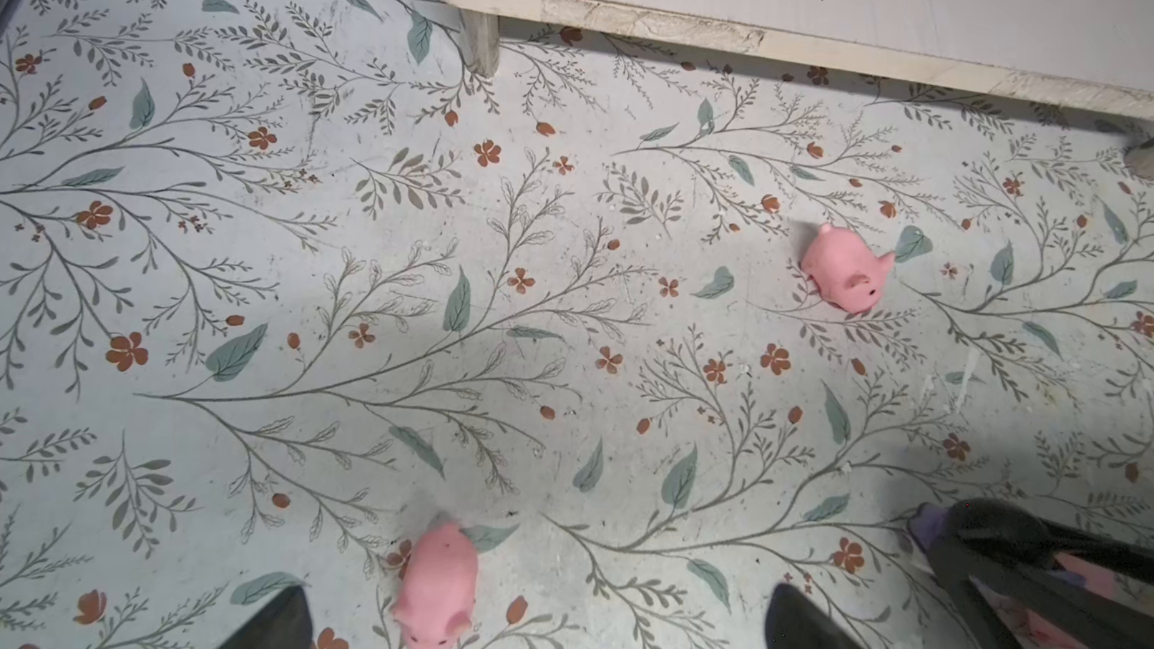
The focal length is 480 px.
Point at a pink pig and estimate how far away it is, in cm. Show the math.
Pixel: (433, 608)
Edges: (404, 577), (474, 601)
Apparent span = √((474 − 404)² + (601 − 577)²) = 74 px
True span ≈ 3.0 cm
Depth = focal length × true span / apparent span = 480 × 3.0 / 74 = 19.5 cm
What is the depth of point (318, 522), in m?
0.219
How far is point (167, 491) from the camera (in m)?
0.217
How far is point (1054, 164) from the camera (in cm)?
32.5
